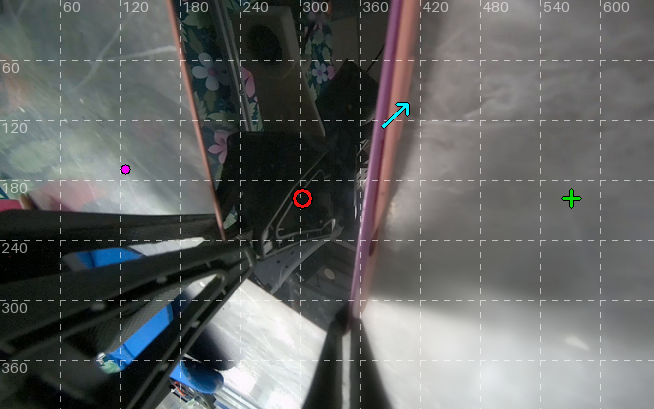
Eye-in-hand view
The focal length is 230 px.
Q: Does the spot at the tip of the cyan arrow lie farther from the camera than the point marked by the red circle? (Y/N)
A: N
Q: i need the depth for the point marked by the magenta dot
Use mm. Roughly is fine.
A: 161
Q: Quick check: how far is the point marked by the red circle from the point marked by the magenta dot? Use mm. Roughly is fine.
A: 143
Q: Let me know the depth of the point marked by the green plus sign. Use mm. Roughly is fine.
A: 55
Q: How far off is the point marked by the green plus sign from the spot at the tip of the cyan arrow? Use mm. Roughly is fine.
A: 48
